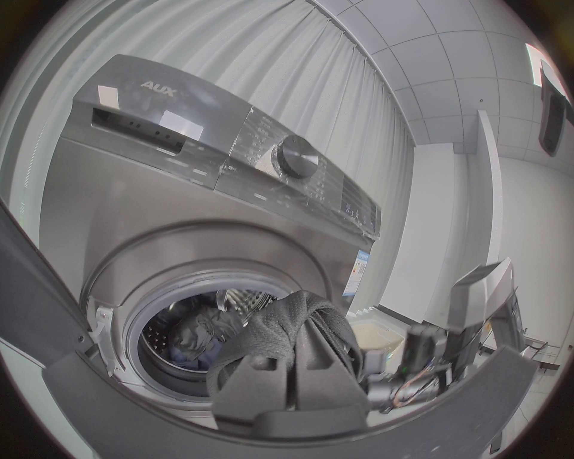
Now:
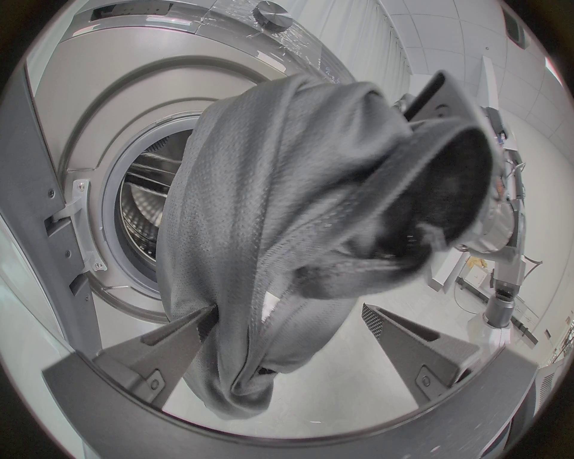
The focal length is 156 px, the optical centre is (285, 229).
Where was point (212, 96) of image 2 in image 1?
[233, 257]
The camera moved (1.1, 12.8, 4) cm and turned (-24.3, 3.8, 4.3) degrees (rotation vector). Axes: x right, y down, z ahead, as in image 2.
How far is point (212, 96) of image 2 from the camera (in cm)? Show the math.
Match in image 1: (233, 257)
Lens distortion: too large to triangulate
Estimated depth ~ 14.7 cm
